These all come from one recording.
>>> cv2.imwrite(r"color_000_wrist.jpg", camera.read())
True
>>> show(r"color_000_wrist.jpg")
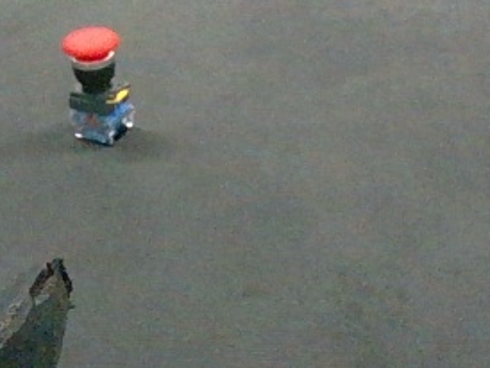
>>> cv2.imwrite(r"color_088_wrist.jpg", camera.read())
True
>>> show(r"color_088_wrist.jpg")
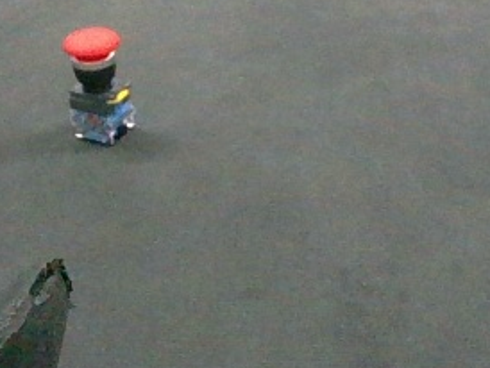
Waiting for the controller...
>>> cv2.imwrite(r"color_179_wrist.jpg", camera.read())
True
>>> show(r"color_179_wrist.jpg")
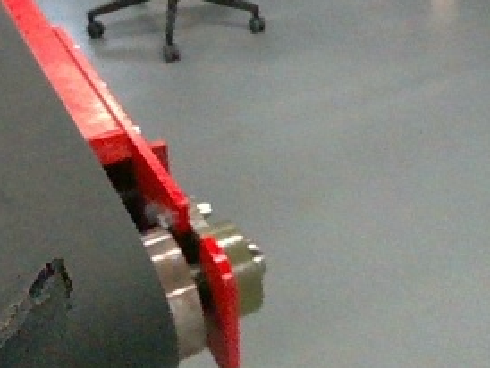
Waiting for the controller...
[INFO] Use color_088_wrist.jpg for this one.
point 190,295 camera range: 0.404 m
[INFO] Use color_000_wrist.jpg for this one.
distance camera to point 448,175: 0.491 m
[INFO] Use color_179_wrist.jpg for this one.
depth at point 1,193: 0.493 m
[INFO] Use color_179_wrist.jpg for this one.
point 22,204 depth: 0.483 m
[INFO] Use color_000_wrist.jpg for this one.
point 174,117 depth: 0.560 m
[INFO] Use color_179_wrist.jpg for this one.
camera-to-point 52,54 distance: 0.676 m
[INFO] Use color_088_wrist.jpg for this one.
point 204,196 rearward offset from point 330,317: 0.087 m
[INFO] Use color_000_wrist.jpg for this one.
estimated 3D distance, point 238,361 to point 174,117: 0.243 m
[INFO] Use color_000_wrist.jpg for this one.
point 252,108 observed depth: 0.573 m
